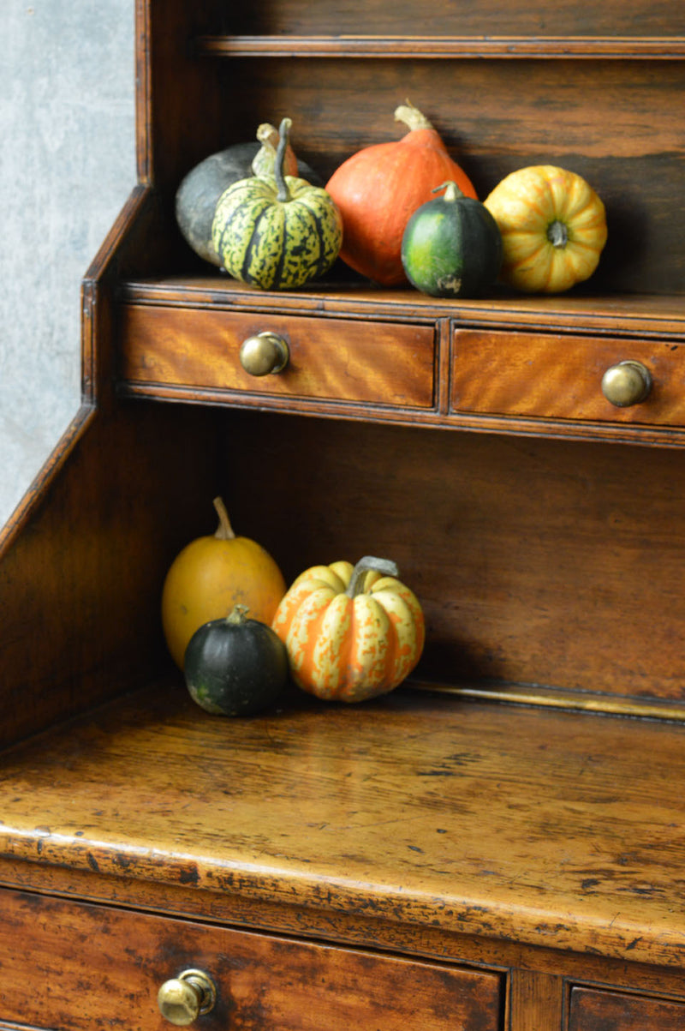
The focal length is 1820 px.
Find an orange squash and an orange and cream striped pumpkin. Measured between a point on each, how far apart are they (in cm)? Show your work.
Orange squash: at (390, 194), depth: about 161.9 cm
Orange and cream striped pumpkin: at (350, 629), depth: about 167.0 cm
Gap in the image plane: about 39.1 cm
Depth gap = 167.0 - 161.9 = 5.1 cm
Straight-line distance = sqrt(gap in the image plane^2 + depth gap^2) = sqrt(39.1^2 + 5.1^2) = 39.4 cm
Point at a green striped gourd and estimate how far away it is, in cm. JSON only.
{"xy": [276, 228], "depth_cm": 155.5}
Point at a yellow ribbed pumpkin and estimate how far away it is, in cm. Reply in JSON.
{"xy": [217, 584], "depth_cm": 174.5}
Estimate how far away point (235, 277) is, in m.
1.596
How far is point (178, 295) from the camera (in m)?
1.610
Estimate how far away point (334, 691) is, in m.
1.690
